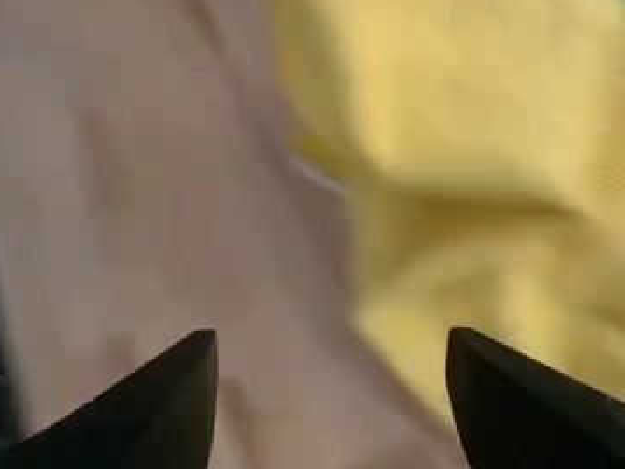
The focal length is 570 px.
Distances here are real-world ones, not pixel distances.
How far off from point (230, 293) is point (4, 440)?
16.5 centimetres

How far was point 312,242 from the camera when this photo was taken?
0.890ft

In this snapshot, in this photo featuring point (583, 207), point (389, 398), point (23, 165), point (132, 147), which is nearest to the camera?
point (583, 207)

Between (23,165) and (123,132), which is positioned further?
(23,165)

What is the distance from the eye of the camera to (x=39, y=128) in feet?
1.253

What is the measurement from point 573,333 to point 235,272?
15.5 centimetres

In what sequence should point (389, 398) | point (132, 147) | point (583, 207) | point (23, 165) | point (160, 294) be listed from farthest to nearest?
point (23, 165)
point (132, 147)
point (160, 294)
point (389, 398)
point (583, 207)

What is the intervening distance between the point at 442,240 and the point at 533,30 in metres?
0.077

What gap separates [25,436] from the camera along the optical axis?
326 millimetres

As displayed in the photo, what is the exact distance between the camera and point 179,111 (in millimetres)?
328

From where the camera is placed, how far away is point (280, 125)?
29.4cm

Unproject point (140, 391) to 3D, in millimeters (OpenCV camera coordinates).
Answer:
(-24, 21, 76)

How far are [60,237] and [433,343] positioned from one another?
24.4cm

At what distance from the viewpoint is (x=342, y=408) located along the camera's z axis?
0.247 m

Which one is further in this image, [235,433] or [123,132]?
[123,132]

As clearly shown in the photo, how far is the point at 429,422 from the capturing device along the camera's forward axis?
230 mm

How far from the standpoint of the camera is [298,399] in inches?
10.10

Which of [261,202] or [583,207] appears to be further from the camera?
[261,202]

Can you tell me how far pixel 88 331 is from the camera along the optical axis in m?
0.322

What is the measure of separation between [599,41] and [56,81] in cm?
33.4

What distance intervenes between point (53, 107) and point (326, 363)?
0.264 metres

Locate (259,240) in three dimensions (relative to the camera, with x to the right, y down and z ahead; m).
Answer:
(-0.027, 0.003, 0.284)

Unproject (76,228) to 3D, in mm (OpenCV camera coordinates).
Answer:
(-147, -4, 344)
